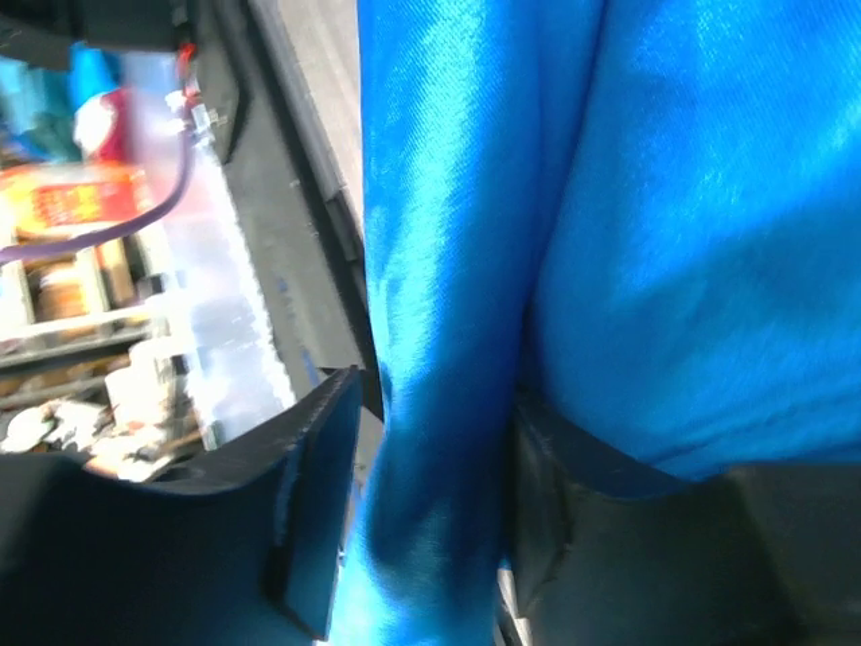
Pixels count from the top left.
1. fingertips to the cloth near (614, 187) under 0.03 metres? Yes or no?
no
